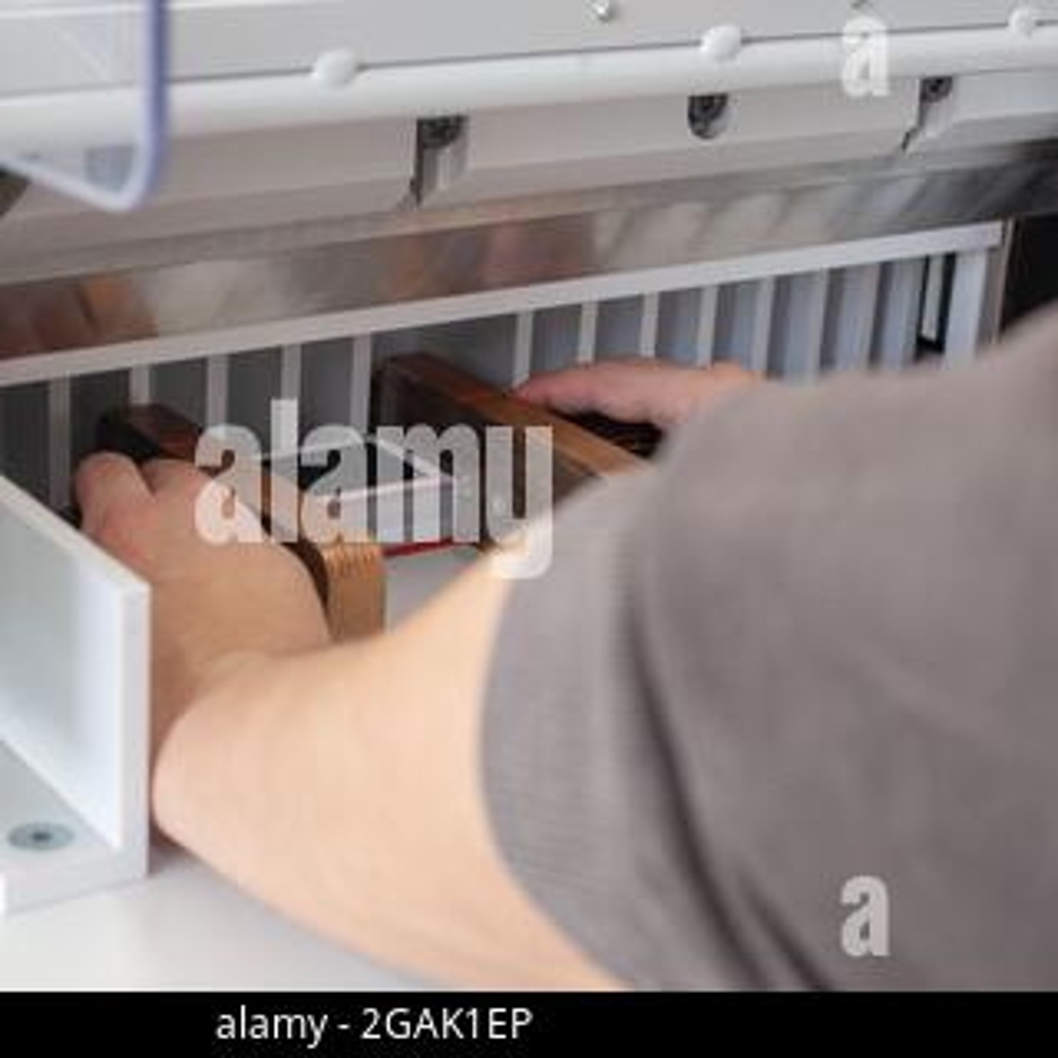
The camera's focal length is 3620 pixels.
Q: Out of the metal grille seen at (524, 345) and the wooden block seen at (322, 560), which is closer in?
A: the wooden block
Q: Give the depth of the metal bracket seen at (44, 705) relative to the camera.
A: 4.3 feet
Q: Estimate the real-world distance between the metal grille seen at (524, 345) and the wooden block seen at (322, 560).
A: 1.0 feet
